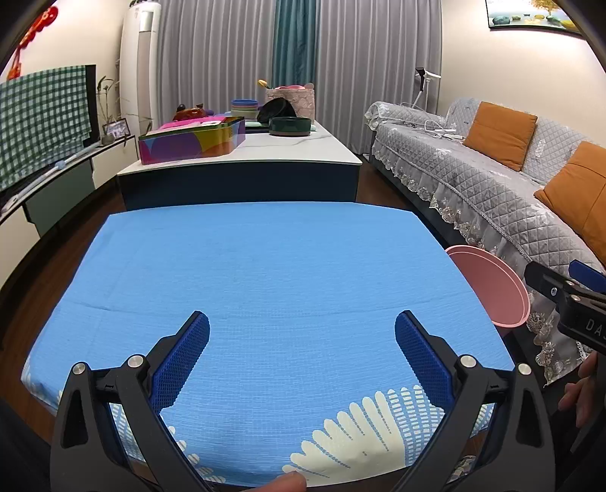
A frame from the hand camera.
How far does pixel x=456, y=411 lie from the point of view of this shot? 0.041 m
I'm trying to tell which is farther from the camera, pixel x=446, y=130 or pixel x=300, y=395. pixel x=446, y=130
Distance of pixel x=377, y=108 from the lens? 1.528 m
